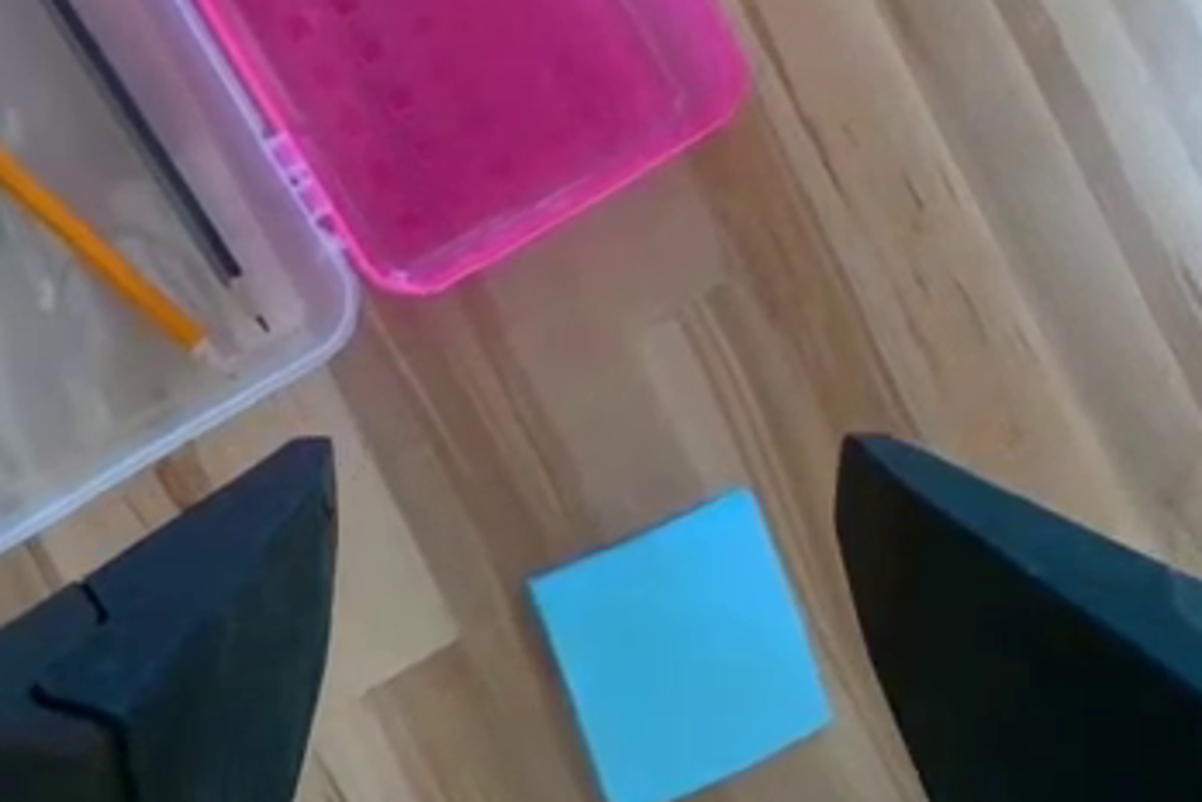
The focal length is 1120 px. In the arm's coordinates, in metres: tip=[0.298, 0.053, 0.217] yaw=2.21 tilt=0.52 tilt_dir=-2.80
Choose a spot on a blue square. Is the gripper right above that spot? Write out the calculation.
Blue square: at (685, 651)
Spot straight below the gripper: (401, 456)
Offset right in the picture ≈ 0.090 m
Offset up in the picture ≈ -0.060 m
Picture right, in the arm's axes = (cos(yaw), sin(yaw)) = (cos(2.21), sin(2.21)) = (-0.597, 0.803)
Picture up, in the arm's axes = (-sin(yaw), cos(yaw)) = (-0.803, -0.597)
Move = offset right × picture right + offset up × picture up = 0.090 × (-0.597, 0.803) + (-0.060) × (-0.803, -0.597) = (-0.006, 0.108) m
New position = tip + move = (0.298, 0.053) + (-0.006, 0.108) = (0.292, 0.161) m
Distance to move = √((-0.006)² + 0.108²) = 0.108 m
Lined up (within 0.02 m)? 0.108 ≥ 0.02, so no
